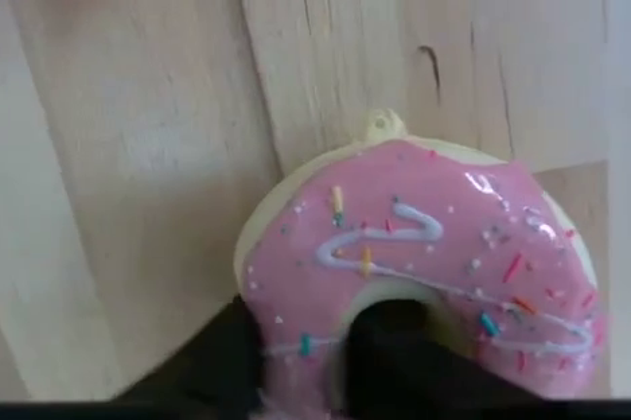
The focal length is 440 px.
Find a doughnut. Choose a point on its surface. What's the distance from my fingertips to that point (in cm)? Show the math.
Where the fingertips would meet: pixel (306, 312), depth ~ 10.9 cm
Doughnut: pixel (405, 220), depth ~ 7.8 cm
Forward = object depth - fingertip depth = 7.8 - 10.9 = -3.1 cm
Right of the fingertips ~ 1.5 cm
Down from the fingertips ~ -2.2 cm
Straight-line distance = sqrt(forward**2 + right**2 + down**2) = sqrt((-3.1)**2 + 1.5**2 + (-2.2)**2) = 4.1 cm
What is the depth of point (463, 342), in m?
0.09
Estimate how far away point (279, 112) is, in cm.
10.9
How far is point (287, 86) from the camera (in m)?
0.11
